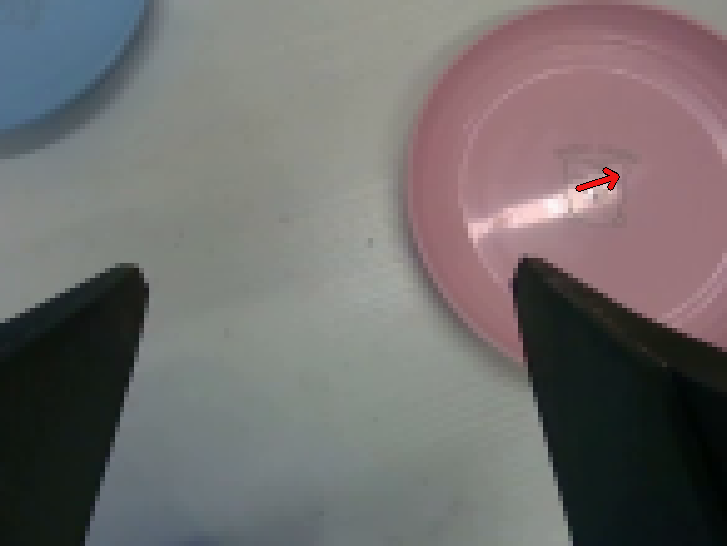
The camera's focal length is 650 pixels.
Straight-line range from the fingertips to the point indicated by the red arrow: 24 cm.
